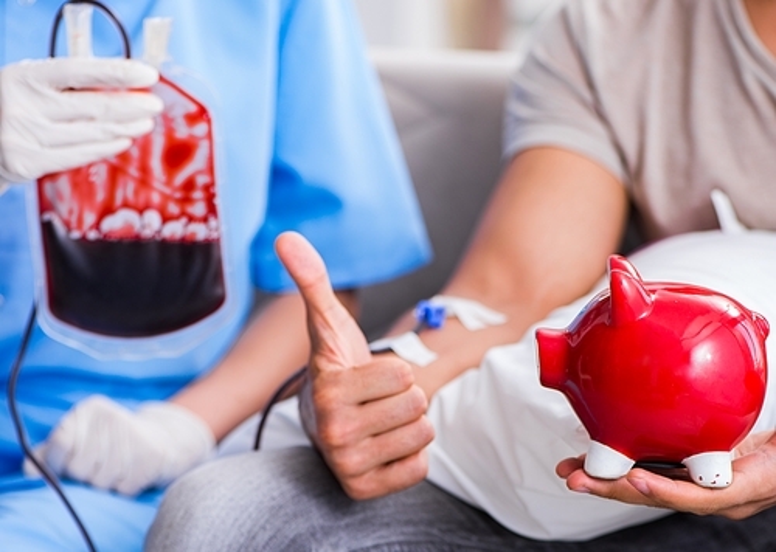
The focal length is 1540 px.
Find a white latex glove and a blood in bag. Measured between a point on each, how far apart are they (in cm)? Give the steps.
White latex glove: at (124, 445), depth ≈ 104.6 cm
Blood in bag: at (137, 230), depth ≈ 108.1 cm
Difference in the image plane ≈ 14.7 cm
Depth difference = 108.1 - 104.6 = 3.5 cm
Distance = √(difference in the image plane² + depth difference²) = √(14.7² + 3.5²) = 15.1 cm
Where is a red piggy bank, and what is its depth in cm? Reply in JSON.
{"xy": [660, 374], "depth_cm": 77.9}
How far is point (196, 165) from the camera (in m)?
1.090
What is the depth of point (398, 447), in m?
0.919
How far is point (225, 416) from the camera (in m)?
1.125
